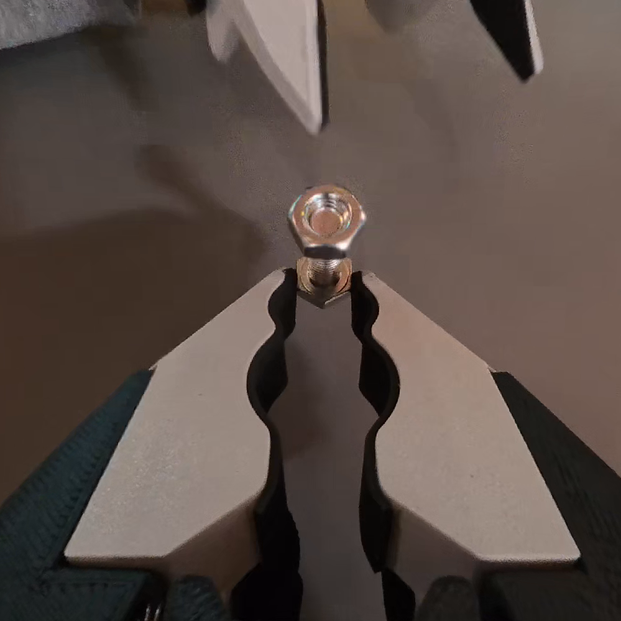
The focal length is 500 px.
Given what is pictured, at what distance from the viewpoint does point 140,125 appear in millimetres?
225

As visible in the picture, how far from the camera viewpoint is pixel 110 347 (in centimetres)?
17.4

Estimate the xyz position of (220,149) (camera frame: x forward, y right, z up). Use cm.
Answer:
(22.2, -3.9, 7.1)

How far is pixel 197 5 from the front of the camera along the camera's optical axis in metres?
0.256

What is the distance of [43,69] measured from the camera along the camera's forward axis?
23.7 centimetres

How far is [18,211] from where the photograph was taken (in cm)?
19.9

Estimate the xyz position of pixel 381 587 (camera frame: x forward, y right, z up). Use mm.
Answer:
(145, 21, -81)

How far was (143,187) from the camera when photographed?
0.209 meters

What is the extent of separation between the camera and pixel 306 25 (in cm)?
11.4

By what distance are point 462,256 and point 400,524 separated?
15.4 centimetres

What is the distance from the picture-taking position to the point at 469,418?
3.29 inches

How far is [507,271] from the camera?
0.665 feet

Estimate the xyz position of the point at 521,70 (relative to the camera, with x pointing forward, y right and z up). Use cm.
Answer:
(15.0, 6.4, 7.2)
